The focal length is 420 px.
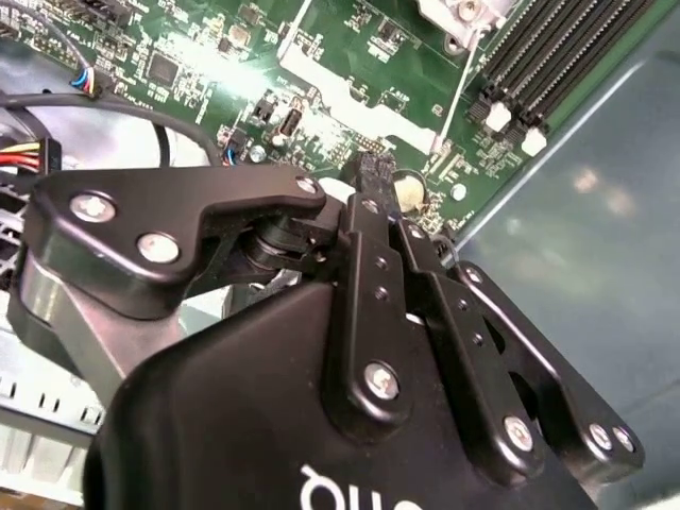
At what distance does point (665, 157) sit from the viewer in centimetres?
13.8

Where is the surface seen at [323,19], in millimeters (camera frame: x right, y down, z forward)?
(-6, -94, 167)

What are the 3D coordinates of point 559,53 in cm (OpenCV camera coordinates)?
(9.0, -8.1, 16.9)

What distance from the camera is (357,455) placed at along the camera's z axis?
6.3 cm

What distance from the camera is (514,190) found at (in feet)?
0.664

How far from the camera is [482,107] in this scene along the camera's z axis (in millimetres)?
169

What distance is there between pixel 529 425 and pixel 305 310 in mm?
47

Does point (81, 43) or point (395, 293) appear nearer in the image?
point (395, 293)

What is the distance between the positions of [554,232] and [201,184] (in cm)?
13.9

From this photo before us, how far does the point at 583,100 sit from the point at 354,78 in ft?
0.329

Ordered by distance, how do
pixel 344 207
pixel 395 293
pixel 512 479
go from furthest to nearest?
pixel 344 207, pixel 395 293, pixel 512 479

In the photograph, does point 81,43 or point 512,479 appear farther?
point 81,43

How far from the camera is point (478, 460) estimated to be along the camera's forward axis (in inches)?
2.78

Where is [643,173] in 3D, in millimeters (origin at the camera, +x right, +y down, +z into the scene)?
(105, -27, 142)

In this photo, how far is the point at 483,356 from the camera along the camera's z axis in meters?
0.087

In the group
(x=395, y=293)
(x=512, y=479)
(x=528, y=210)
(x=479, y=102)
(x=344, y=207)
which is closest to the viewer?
(x=512, y=479)

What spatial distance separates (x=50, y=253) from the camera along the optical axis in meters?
0.068

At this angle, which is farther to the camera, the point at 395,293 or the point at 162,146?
the point at 162,146

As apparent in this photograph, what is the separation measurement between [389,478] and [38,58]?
229mm

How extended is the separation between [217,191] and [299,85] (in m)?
0.107

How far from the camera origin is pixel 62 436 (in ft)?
0.679

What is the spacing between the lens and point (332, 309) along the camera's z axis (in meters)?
0.088

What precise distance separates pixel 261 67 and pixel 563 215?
139 mm
